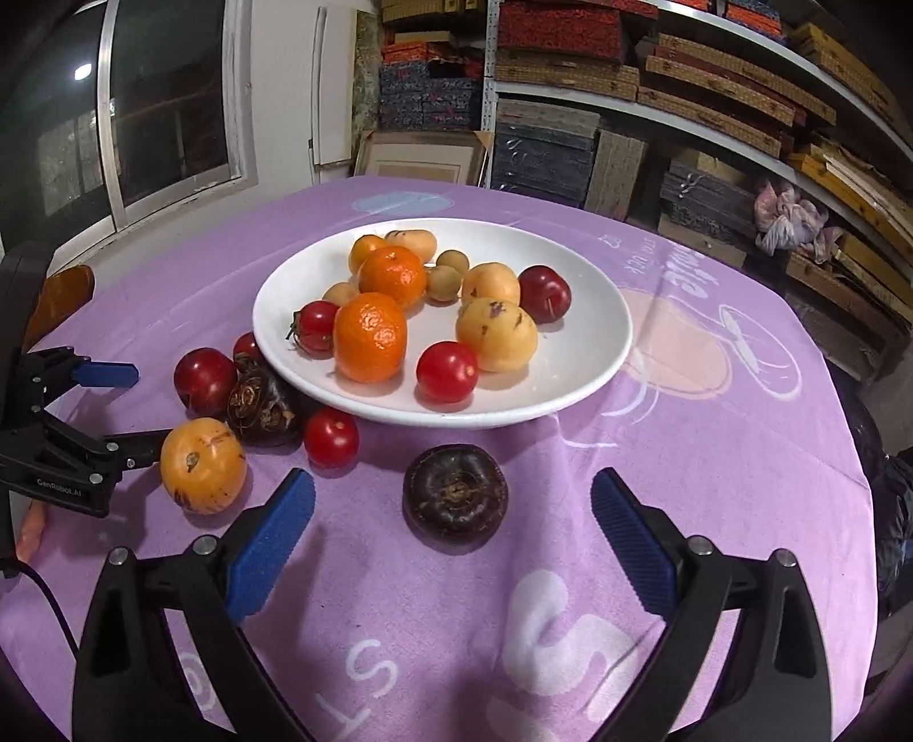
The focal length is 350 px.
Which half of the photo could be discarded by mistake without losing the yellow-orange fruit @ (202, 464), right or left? right
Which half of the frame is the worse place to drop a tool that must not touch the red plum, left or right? left
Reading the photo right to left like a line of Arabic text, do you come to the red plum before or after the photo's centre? after
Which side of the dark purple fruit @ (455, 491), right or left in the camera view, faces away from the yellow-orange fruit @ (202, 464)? right
